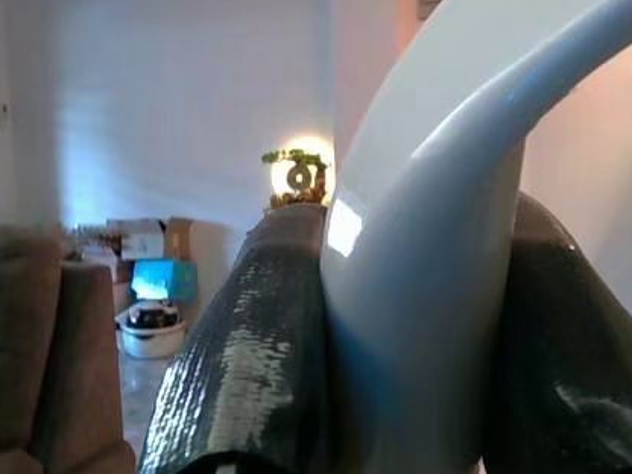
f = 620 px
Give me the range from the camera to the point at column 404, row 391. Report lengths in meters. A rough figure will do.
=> 0.07 meters
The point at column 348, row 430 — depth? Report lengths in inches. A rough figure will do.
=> 3 inches
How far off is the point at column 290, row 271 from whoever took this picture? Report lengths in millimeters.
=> 69 millimeters
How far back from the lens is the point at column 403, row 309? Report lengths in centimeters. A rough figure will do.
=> 6 centimeters
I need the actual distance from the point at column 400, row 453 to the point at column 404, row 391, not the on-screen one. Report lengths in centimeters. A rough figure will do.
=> 1 centimeter
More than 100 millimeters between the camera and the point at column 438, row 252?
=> no
